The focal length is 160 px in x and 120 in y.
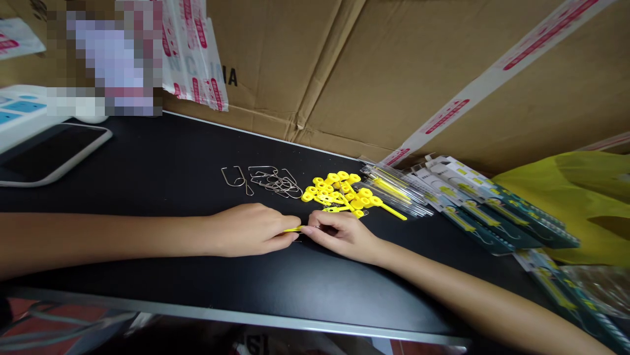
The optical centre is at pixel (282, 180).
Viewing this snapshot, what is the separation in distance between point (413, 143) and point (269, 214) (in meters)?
0.39

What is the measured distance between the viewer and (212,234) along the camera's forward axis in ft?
0.52

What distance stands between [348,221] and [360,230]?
0.02 meters

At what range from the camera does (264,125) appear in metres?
0.37

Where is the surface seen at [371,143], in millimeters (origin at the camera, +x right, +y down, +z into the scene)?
(208, -116, 376)

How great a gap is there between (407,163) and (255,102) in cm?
41.2

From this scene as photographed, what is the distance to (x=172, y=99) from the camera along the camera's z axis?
360mm

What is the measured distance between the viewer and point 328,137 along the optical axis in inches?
14.93

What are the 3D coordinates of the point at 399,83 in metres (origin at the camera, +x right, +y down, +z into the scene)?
(0.188, -0.209, 0.260)

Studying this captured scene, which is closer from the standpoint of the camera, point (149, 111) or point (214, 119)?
point (149, 111)

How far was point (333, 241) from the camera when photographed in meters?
0.19

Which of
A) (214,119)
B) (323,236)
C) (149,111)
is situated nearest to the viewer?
(323,236)

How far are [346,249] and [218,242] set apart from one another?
14.6cm

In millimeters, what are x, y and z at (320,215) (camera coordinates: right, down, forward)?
(47, 56, 200)

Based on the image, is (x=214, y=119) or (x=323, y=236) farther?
(x=214, y=119)

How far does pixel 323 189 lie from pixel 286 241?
0.15 metres

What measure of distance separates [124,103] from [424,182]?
616 millimetres

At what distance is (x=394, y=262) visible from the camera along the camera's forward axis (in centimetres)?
19.5

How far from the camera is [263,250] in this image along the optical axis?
6.89 inches

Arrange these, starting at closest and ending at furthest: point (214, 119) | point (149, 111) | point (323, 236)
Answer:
point (323, 236), point (149, 111), point (214, 119)

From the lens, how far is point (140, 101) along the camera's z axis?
28.0 cm

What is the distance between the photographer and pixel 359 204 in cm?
29.6
